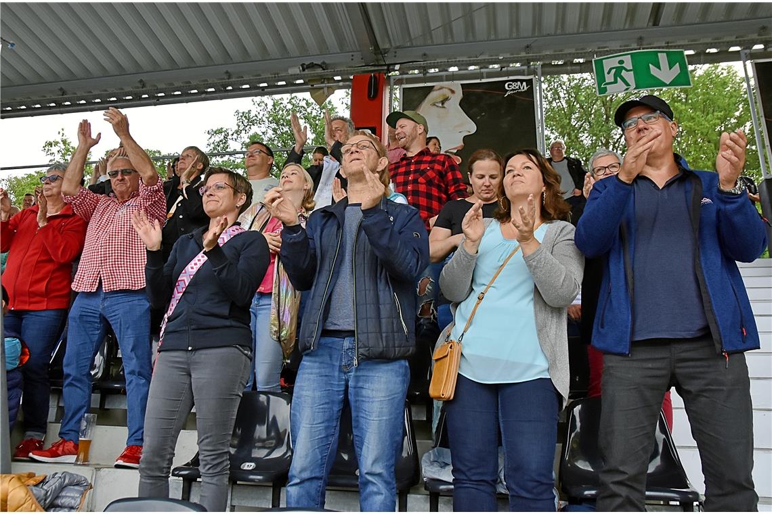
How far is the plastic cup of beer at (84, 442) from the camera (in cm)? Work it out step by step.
Opposite edges: (89, 413), (80, 464)
Real size ≈ 29.4 cm
Apparent size = sqrt((89 - 80)^2 + (464 - 413)^2) = 52 px
Focal length ≈ 630 px
Distance from the camera = focal length * real size / apparent size = 630 * 29.4 / 52 = 356.2 cm
